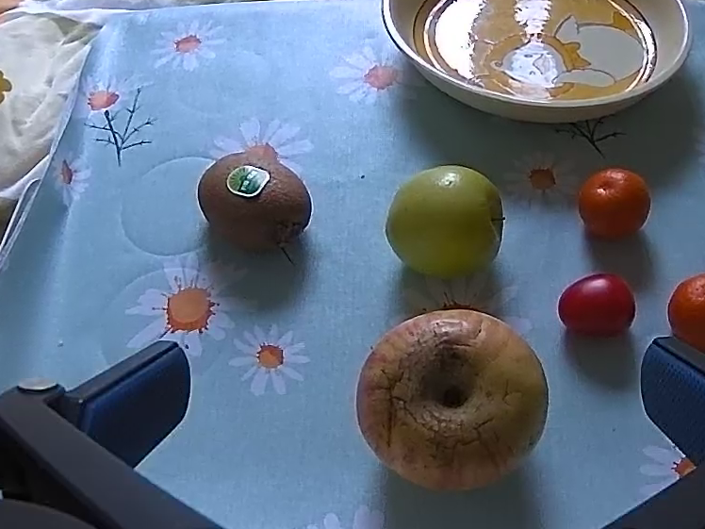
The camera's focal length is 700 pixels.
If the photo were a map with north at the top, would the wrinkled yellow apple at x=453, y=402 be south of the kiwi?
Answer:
yes
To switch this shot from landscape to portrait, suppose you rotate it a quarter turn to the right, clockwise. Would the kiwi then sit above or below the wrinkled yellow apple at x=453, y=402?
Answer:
above
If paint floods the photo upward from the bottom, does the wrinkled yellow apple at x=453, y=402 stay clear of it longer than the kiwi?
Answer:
no
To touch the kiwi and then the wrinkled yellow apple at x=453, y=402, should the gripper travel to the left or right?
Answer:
right
